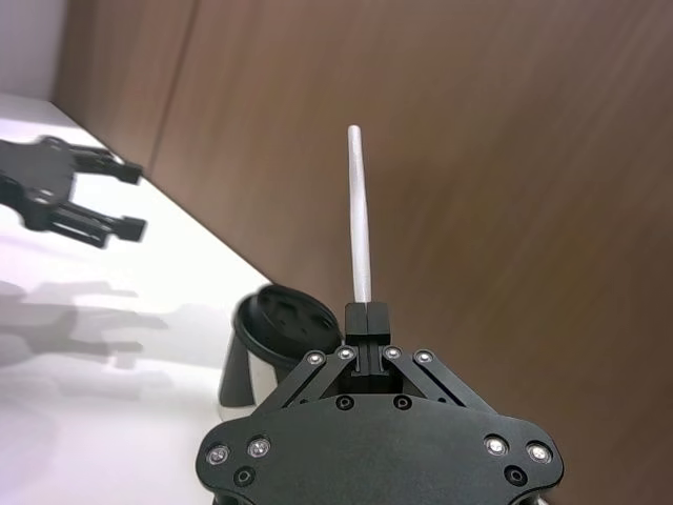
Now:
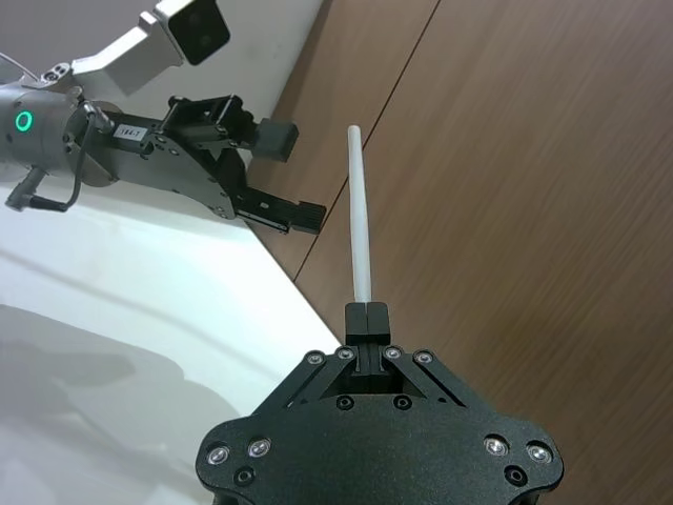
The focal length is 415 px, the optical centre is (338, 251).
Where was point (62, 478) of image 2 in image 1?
out of view
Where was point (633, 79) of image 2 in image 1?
out of view
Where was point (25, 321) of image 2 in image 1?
out of view
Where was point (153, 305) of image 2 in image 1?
out of view
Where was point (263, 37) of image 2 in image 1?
out of view
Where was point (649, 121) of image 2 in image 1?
out of view
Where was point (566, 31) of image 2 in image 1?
out of view
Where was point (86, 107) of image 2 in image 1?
out of view
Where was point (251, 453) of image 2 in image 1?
on the gripper
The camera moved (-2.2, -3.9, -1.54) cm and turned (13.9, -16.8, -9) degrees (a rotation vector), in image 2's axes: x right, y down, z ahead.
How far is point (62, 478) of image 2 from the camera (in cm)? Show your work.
Match in image 1: out of view, so can't triangulate
Depth by eye ≈ 29.8 cm
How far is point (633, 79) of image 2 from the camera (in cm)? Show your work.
Match in image 1: out of view, so can't triangulate
Depth by eye ≈ 48.3 cm
